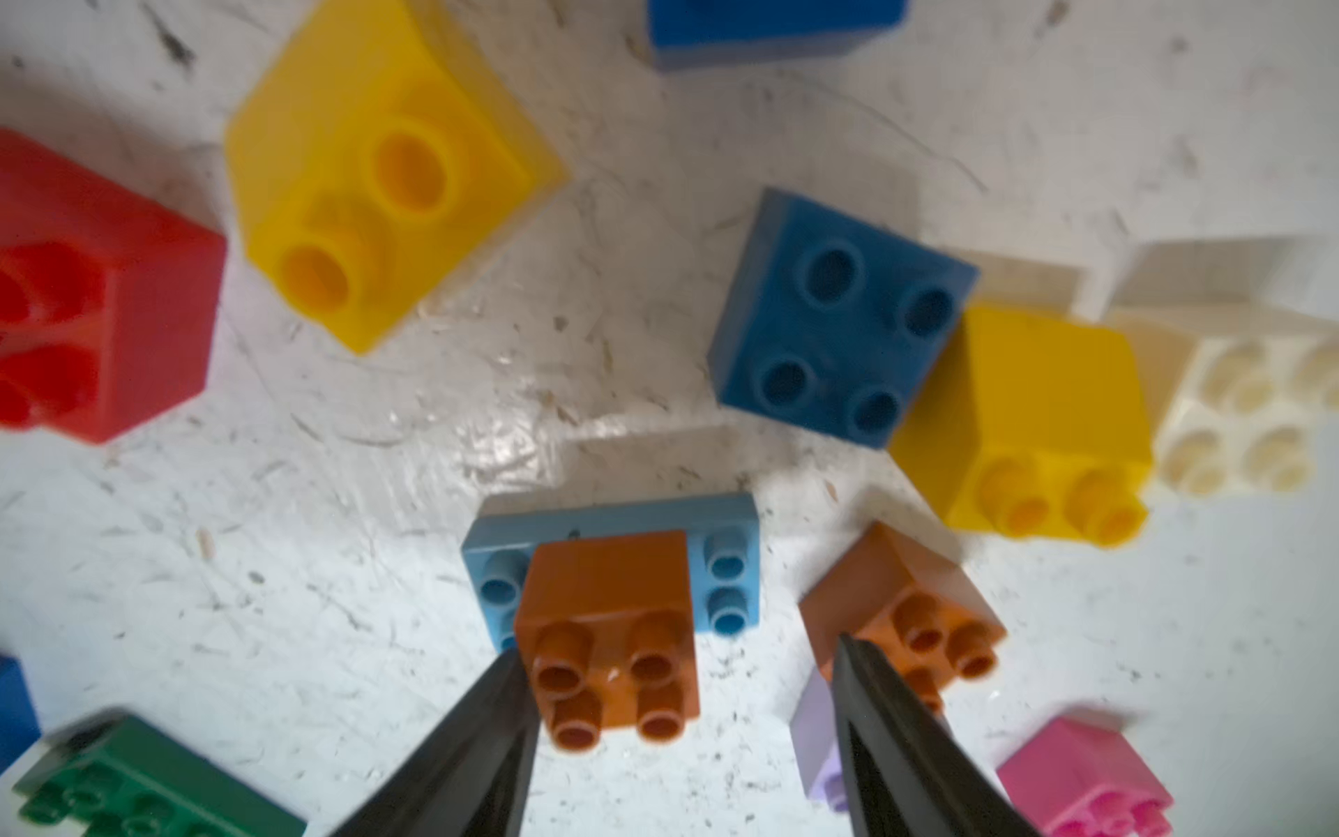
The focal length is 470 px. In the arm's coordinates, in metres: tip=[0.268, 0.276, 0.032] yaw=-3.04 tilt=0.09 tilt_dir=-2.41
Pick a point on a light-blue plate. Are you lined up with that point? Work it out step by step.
Light-blue plate: pixel (726, 573)
Where the gripper would land: (683, 677)
Error right in the picture ≈ 0.010 m
Error up in the picture ≈ 0.013 m
Picture right, in the arm's axes = (cos(yaw), sin(yaw)) = (cos(-3.04), sin(-3.04)) = (-0.995, -0.101)
Picture up, in the arm's axes = (-sin(yaw), cos(yaw)) = (0.101, -0.995)
Move = error right * picture right + error up * picture up = 0.010 * (-0.995, -0.101) + 0.013 * (0.101, -0.995) = (-0.009, -0.014) m
Target = tip + move = (0.268, 0.276) + (-0.009, -0.014) = (0.259, 0.262) m
Distance to move = sqrt((-0.009)^2 + (-0.014)^2) = 0.017 m
Lined up (within 0.02 m)? 0.017 < 0.02, so yes
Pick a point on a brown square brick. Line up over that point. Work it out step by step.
Brown square brick: pixel (612, 616)
Where the gripper would land: (683, 677)
Error right in the picture ≈ -0.013 m
Error up in the picture ≈ 0.019 m
Picture right, in the arm's axes = (cos(yaw), sin(yaw)) = (cos(-3.04), sin(-3.04)) = (-0.995, -0.101)
Picture up, in the arm's axes = (-sin(yaw), cos(yaw)) = (0.101, -0.995)
Move = error right * picture right + error up * picture up = -0.013 * (-0.995, -0.101) + 0.019 * (0.101, -0.995) = (0.015, -0.018) m
Target = tip + move = (0.268, 0.276) + (0.015, -0.018) = (0.283, 0.258) m
Distance to move = sqrt(0.015^2 + (-0.018)^2) = 0.023 m
Lined up before moving (within 0.02 m)? 0.023 >= 0.02, so no
